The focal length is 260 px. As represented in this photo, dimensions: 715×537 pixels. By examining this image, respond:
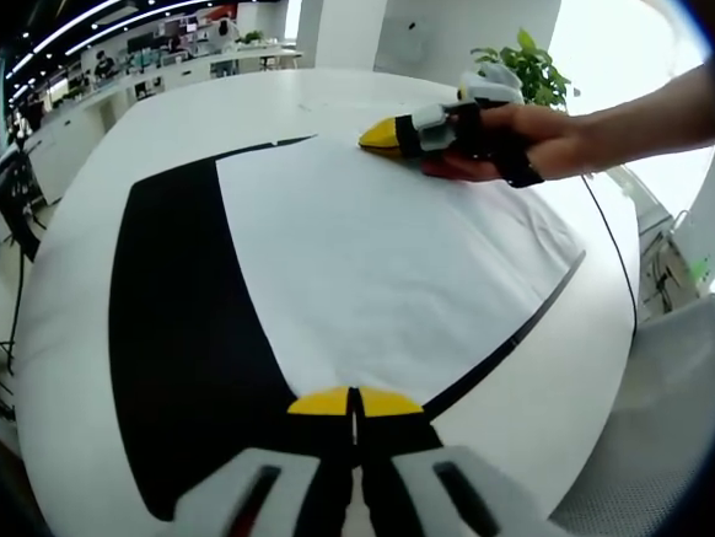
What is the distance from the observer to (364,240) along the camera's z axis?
0.186 meters

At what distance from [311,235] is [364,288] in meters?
0.057

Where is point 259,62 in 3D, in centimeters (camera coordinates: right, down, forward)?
(-175.5, -375.8, 333.9)

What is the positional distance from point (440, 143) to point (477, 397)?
217mm

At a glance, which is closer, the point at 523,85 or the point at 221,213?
the point at 221,213

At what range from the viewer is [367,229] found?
194 mm

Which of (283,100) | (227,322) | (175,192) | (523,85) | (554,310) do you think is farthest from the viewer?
(523,85)

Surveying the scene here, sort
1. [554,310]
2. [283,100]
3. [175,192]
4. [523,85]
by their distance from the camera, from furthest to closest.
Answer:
[523,85], [283,100], [175,192], [554,310]

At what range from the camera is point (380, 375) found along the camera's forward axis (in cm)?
12.6

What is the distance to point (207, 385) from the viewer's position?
4.27 inches

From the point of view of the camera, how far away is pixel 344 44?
76.54 inches

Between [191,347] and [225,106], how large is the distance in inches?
18.72

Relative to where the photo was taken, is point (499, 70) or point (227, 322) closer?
point (227, 322)

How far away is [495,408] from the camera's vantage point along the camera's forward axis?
0.403 ft

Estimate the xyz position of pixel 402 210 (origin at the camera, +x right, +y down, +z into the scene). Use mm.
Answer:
(38, -49, 213)

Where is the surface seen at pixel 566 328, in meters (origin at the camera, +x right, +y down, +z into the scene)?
(0.184, 0.053, 0.168)

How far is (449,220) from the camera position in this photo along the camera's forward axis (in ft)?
0.697

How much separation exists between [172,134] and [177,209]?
23.4 centimetres

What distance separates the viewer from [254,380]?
0.382 feet

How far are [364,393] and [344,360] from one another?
0.032 metres

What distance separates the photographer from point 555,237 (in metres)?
0.229

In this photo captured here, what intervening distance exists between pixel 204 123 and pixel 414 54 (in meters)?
3.180

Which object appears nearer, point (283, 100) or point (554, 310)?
point (554, 310)
